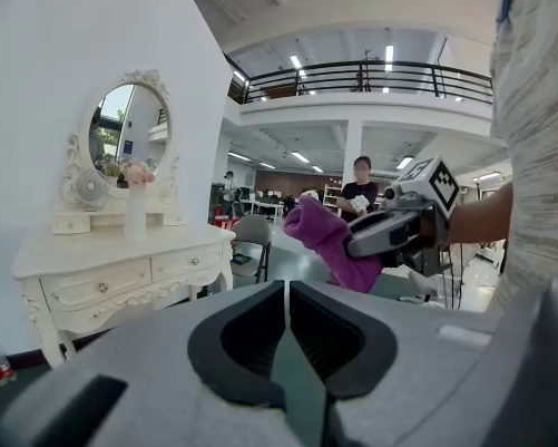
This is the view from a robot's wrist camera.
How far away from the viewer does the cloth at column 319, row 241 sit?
Roughly 0.18 m from the viewpoint.
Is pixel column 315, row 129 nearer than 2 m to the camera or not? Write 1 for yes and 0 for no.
0
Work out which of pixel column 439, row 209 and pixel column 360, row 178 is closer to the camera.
That's pixel column 439, row 209.
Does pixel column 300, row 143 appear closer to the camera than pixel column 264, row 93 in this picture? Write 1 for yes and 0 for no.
0
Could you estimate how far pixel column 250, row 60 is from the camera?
2.88 m or so.
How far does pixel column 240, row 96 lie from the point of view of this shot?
Pixel column 240, row 96 sits about 3.16 m away.
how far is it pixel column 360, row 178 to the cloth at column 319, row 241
My estimate is 1.61 m.
